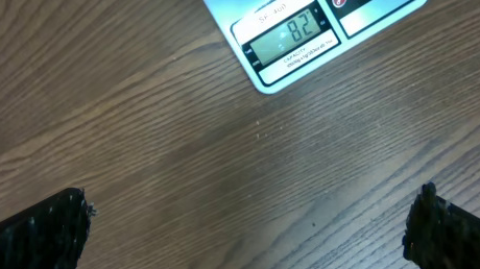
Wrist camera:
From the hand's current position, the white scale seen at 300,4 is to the right.
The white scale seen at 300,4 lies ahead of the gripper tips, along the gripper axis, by 186 millimetres.
